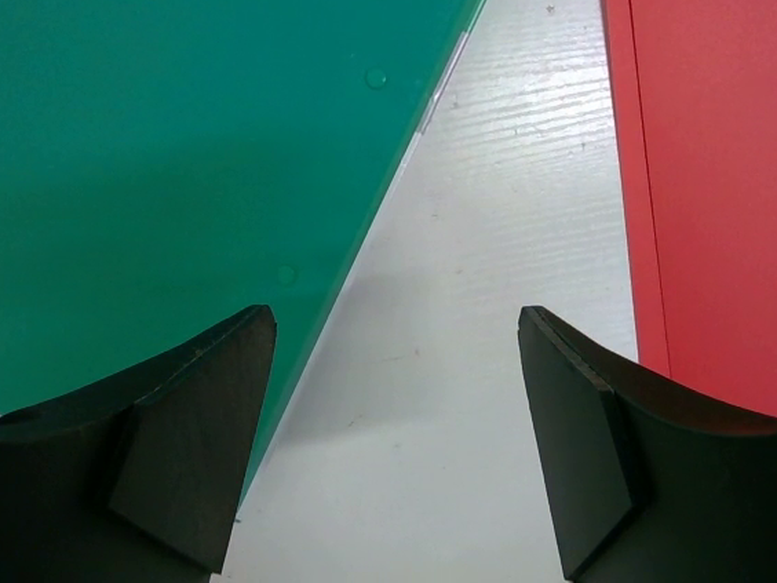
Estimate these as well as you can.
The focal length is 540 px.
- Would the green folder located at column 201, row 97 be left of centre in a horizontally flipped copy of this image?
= no
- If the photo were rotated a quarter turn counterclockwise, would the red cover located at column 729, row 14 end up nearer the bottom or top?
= top
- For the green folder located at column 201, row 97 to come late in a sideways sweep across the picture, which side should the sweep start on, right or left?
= right
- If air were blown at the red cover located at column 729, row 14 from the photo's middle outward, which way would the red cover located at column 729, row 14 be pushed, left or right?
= right
